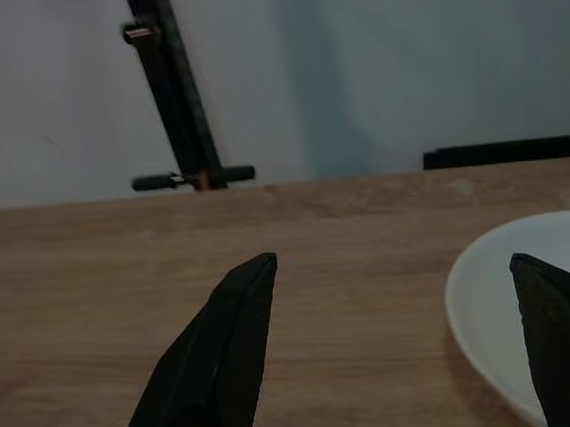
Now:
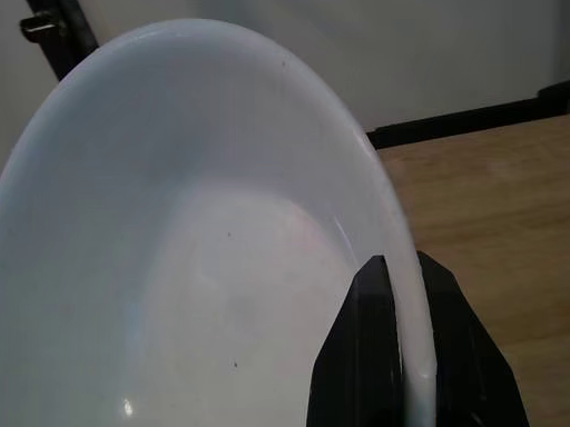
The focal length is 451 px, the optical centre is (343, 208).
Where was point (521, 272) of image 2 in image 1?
out of view
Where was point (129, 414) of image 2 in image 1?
hidden
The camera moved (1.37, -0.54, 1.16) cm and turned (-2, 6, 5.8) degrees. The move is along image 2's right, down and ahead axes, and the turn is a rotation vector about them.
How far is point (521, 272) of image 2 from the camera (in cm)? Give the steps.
Match in image 1: out of view, so can't triangulate
Depth: about 25.9 cm
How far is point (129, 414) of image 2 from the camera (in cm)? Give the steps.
Match in image 1: hidden, so can't triangulate
Depth: about 14.1 cm
